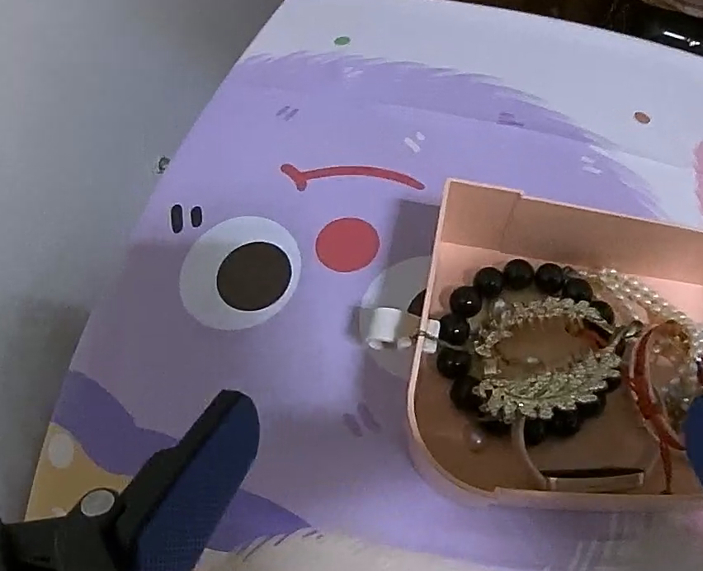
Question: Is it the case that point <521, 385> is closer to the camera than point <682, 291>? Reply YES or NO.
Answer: YES

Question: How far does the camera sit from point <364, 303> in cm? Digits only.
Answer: 24.7

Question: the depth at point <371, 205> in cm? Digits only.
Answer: 27.6

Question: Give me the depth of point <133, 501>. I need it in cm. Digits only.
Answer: 7.7

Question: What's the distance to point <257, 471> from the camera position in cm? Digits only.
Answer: 21.0

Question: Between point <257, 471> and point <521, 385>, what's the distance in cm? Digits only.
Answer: 11.8

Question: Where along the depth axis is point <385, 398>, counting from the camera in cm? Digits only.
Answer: 22.2

